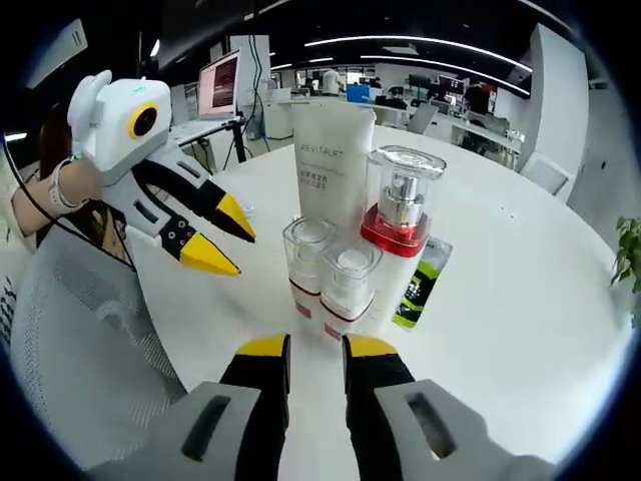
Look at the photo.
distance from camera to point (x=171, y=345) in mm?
I'd say 176 mm.
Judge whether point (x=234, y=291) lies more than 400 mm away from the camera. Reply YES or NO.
NO
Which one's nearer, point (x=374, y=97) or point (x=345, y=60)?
Closer: point (x=374, y=97)
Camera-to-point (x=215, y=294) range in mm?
233 mm from the camera.
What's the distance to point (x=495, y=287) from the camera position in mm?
Approximately 211 mm.
